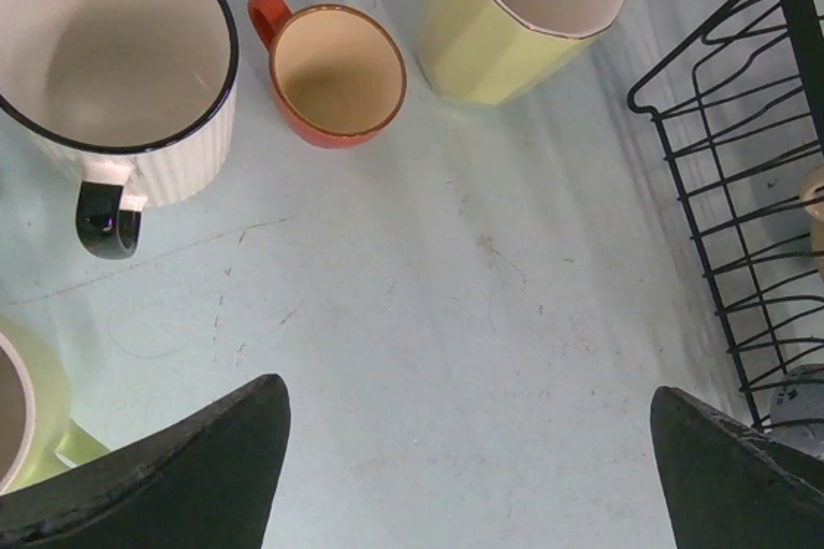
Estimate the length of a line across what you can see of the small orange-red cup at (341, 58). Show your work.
True size ≈ 6.2 cm
Endpoints: (271, 79), (394, 43)
Apparent size = √((394 − 271)² + (79 − 43)²) = 128 px
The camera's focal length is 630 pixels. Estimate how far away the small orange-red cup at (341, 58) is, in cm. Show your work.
Depth = focal length × true size / apparent size = 630 × 6.2 / 128 = 30.5 cm
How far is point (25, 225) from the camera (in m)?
0.29
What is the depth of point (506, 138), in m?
0.39
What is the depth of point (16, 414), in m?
0.28
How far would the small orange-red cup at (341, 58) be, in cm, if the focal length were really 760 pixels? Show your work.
Depth = focal length × true size / apparent size = 760 × 6.2 / 128 = 36.8 cm
